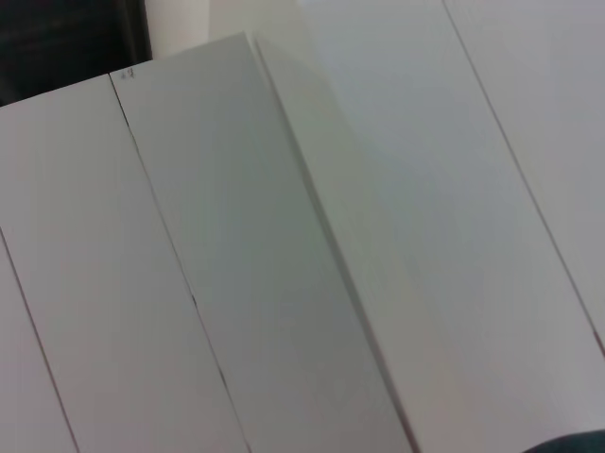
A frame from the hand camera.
Q: nearer the camera? the spot at pixel (501,158) or the spot at pixel (241,92)
A: The spot at pixel (501,158) is in front.
Q: How far from the spot at pixel (255,363) is the spot at pixel (83,19)? In cm, please.
A: My estimate is 379 cm.
Q: What's the depth of the spot at pixel (173,317) in this frame? In cm, please.
A: Approximately 144 cm.
Q: I'd like the distance from the camera to the spot at pixel (83,19). In cm, please.
A: Approximately 432 cm.
Q: distance camera the spot at pixel (139,21)
In cm, please.
A: It's about 347 cm away.
